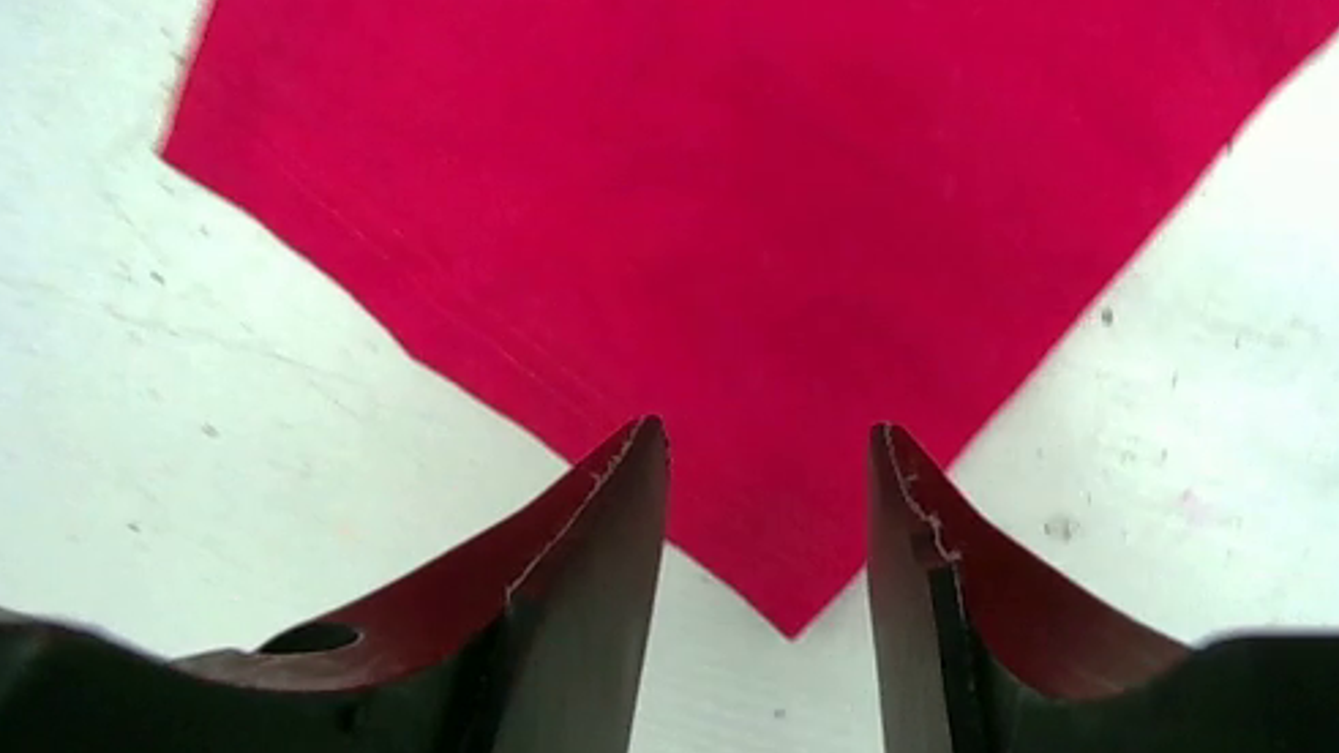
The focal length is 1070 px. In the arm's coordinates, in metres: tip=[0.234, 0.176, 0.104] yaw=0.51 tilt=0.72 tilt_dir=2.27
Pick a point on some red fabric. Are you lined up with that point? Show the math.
Red fabric: pixel (726, 45)
Where the gripper would land if lowered straight down: (843, 342)
Offset right in the picture ~ -0.024 m
Offset up in the picture ~ 0.062 m
Picture right, in the arm's axes = (cos(yaw), sin(yaw)) = (cos(0.51), sin(0.51)) = (0.873, 0.488)
Picture up, in the arm's axes = (-sin(yaw), cos(yaw)) = (-0.488, 0.873)
Move = offset right * picture right + offset up * picture up = -0.024 * (0.873, 0.488) + 0.062 * (-0.488, 0.873) = (-0.051, 0.042) m
Target = tip + move = (0.234, 0.176) + (-0.051, 0.042) = (0.183, 0.218) m
Length of the move = sqrt((-0.051)**2 + 0.042**2) = 0.066 m
Lined up (within 0.02 m)? 0.066 >= 0.02, so no
